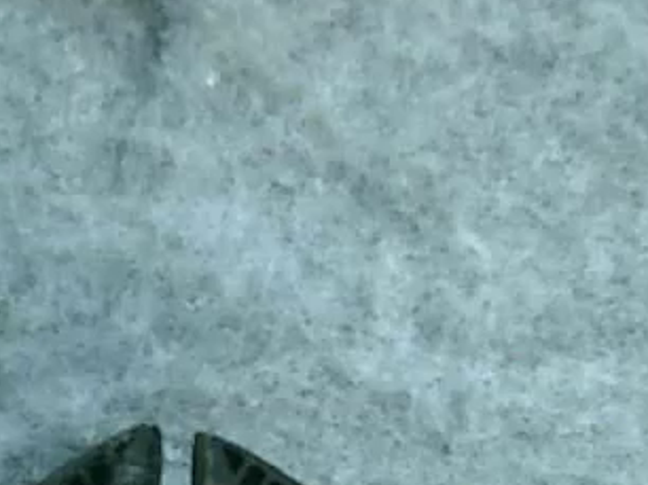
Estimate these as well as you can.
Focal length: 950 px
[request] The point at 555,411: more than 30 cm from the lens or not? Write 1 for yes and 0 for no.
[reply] 0
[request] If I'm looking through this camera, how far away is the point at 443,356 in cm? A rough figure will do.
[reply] 14 cm
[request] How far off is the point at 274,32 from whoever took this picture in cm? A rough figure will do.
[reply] 14 cm
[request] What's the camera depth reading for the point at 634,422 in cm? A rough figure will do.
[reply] 14 cm
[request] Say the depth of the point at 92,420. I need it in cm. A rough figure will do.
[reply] 13 cm
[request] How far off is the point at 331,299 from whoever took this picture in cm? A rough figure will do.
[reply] 14 cm
